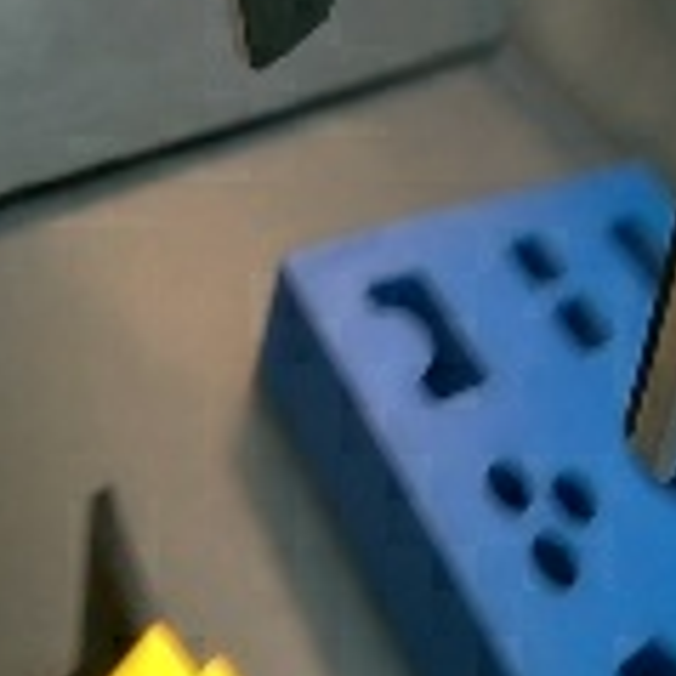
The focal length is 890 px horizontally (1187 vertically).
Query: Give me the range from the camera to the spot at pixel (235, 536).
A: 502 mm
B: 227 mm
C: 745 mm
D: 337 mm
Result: D
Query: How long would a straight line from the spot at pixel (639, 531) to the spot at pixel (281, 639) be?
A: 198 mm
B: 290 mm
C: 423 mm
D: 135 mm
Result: D
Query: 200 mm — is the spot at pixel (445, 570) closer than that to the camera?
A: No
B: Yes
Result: A
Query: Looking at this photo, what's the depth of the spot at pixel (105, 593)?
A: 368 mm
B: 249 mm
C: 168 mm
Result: B
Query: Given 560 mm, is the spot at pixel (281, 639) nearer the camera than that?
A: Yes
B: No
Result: A
